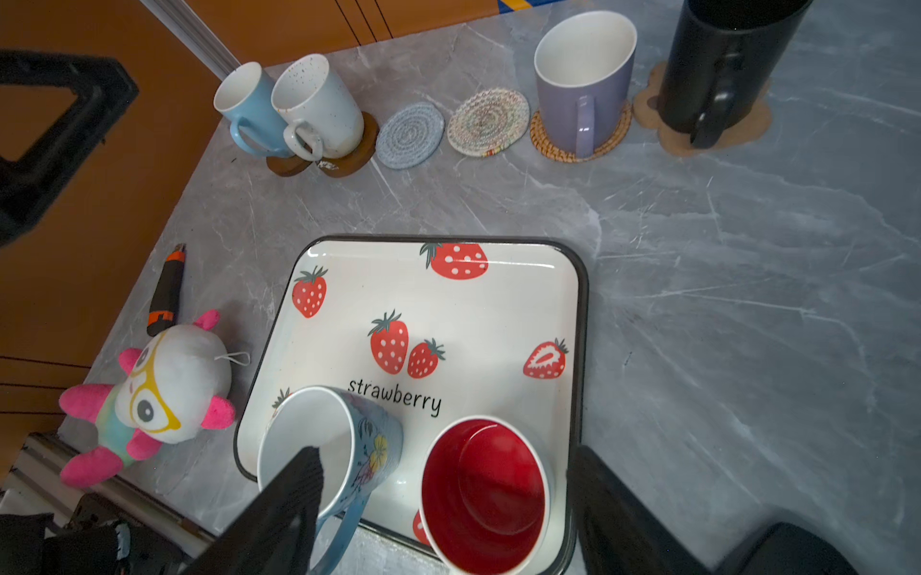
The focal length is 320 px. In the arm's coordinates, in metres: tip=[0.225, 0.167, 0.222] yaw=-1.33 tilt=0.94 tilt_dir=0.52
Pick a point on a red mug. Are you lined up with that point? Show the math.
Red mug: pixel (484, 511)
Going straight down, the gripper lands at: (532, 441)
Error right in the picture ≈ -0.042 m
Error up in the picture ≈ -0.047 m
Picture right, in the arm's axes = (cos(yaw), sin(yaw)) = (cos(-1.33), sin(-1.33)) = (0.238, -0.971)
Picture up, in the arm's axes = (-sin(yaw), cos(yaw)) = (0.971, 0.238)
Move = error right × picture right + error up × picture up = -0.042 × (0.238, -0.971) + (-0.047) × (0.971, 0.238) = (-0.056, 0.030) m
New position = tip + move = (0.225, 0.167) + (-0.056, 0.030) = (0.169, 0.197) m
Distance to move = √((-0.056)² + 0.030²) = 0.064 m
Lined up (within 0.02 m)? 0.064 ≥ 0.02, so no
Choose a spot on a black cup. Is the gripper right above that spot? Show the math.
Black cup: pixel (734, 37)
Going straight down, the gripper lands at: (532, 441)
Error right in the picture ≈ 0.184 m
Error up in the picture ≈ 0.256 m
Picture right, in the arm's axes = (cos(yaw), sin(yaw)) = (cos(-1.33), sin(-1.33)) = (0.238, -0.971)
Picture up, in the arm's axes = (-sin(yaw), cos(yaw)) = (0.971, 0.238)
Move = error right × picture right + error up × picture up = 0.184 × (0.238, -0.971) + 0.256 × (0.971, 0.238) = (0.292, -0.118) m
New position = tip + move = (0.225, 0.167) + (0.292, -0.118) = (0.517, 0.049) m
Distance to move = √(0.292² + (-0.118)²) = 0.315 m
Lined up (within 0.02 m)? 0.315 ≥ 0.02, so no
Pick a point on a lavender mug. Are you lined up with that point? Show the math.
Lavender mug: pixel (583, 54)
Going straight down, the gripper lands at: (532, 441)
Error right in the picture ≈ 0.094 m
Error up in the picture ≈ 0.337 m
Picture right, in the arm's axes = (cos(yaw), sin(yaw)) = (cos(-1.33), sin(-1.33)) = (0.238, -0.971)
Picture up, in the arm's axes = (-sin(yaw), cos(yaw)) = (0.971, 0.238)
Move = error right × picture right + error up × picture up = 0.094 × (0.238, -0.971) + 0.337 × (0.971, 0.238) = (0.350, -0.011) m
New position = tip + move = (0.225, 0.167) + (0.350, -0.011) = (0.575, 0.156) m
Distance to move = √(0.350² + (-0.011)²) = 0.350 m
Lined up (within 0.02 m)? 0.350 ≥ 0.02, so no
